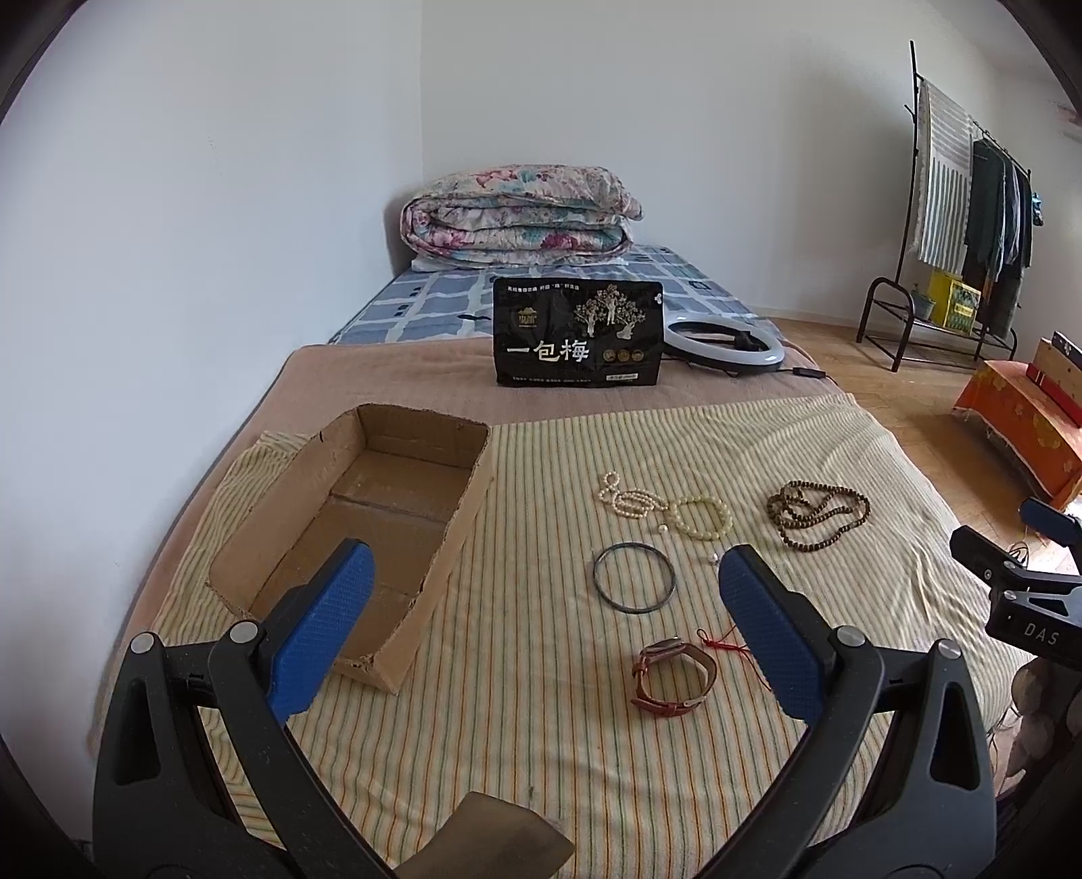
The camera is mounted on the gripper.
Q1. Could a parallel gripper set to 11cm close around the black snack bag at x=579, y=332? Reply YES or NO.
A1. NO

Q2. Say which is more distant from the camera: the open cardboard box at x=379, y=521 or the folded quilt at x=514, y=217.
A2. The folded quilt

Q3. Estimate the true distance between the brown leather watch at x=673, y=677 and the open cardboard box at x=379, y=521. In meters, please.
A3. 0.288m

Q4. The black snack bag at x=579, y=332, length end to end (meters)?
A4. 0.235m

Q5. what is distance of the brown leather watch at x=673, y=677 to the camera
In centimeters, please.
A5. 25.1cm

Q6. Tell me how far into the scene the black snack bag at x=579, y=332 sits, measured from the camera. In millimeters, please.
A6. 559mm

